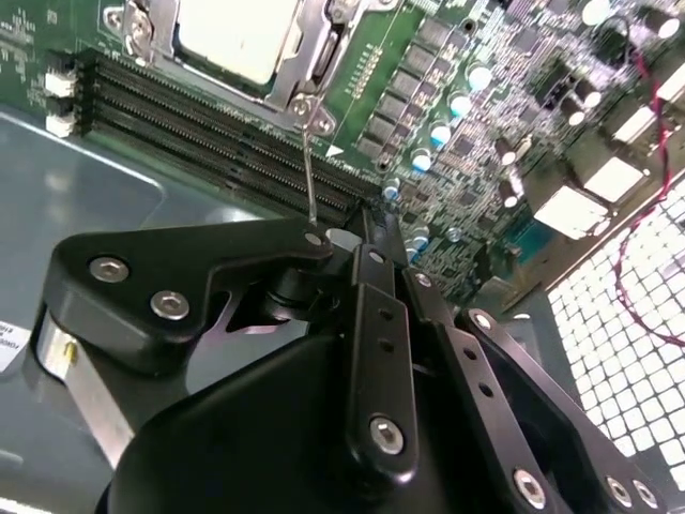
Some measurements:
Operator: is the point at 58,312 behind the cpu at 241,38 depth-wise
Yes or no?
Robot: no
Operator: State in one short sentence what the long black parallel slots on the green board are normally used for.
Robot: They are normally used to hold a computer's memory modules.
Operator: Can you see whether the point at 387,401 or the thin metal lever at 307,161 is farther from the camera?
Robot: the thin metal lever at 307,161
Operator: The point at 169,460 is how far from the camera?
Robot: 5.4cm
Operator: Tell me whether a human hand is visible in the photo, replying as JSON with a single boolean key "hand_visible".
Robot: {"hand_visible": false}
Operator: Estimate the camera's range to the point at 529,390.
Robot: 10.1cm
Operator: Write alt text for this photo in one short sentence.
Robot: A black robotic gripper reaches toward a green computer motherboard inside a metal case.
